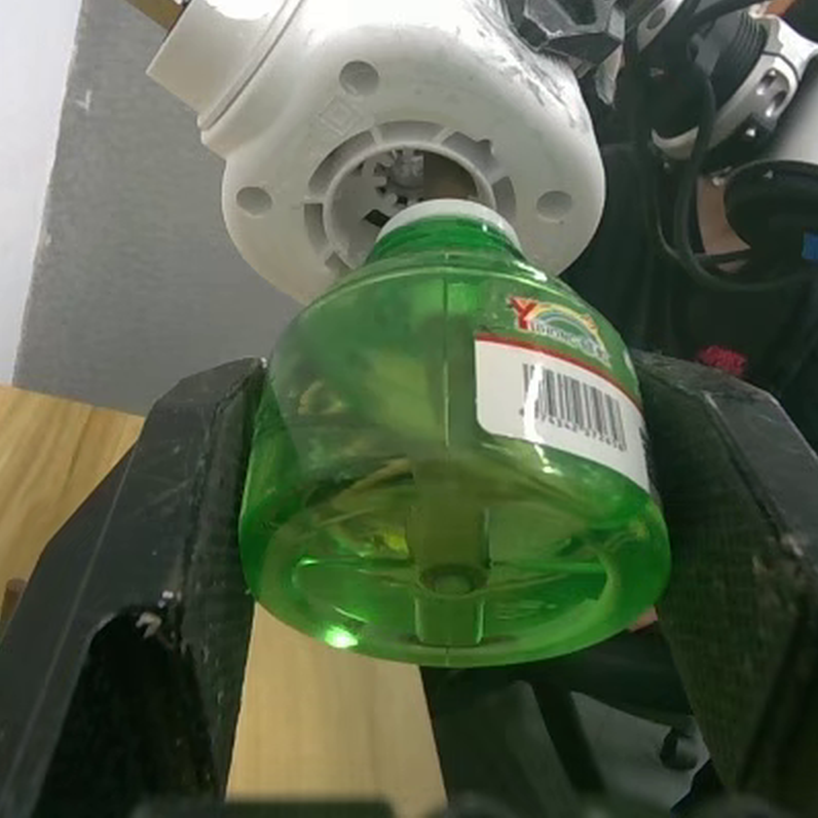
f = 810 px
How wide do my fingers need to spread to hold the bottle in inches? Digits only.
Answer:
1.5
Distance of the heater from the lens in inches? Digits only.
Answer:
4.7
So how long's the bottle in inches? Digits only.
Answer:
2.1
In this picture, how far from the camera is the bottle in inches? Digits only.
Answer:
2.5
